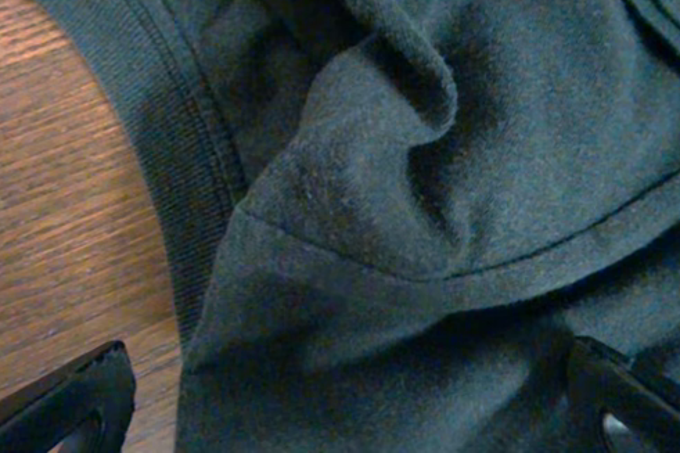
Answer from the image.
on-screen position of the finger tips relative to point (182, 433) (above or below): Above.
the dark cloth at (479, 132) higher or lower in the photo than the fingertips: Higher.
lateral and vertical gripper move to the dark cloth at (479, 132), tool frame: Right: 0.029 metres; up: 0.043 metres.
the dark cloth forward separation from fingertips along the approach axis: 0.026 metres.
